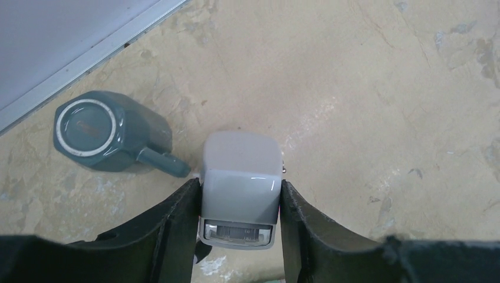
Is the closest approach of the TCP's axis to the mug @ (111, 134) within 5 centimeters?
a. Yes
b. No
b. No
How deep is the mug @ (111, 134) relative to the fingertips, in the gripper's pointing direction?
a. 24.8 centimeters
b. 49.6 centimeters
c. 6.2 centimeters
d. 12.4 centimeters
c. 6.2 centimeters
